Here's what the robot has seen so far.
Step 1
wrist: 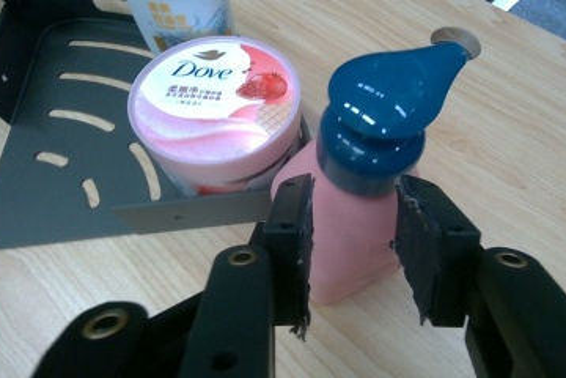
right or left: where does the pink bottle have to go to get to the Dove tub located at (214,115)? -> left
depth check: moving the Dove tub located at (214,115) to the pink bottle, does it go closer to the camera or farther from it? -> closer
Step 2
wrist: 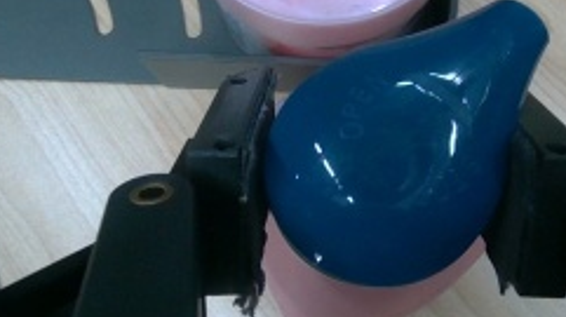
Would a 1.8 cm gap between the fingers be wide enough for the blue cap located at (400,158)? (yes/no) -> No.
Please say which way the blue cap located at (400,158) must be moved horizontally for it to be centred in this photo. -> left
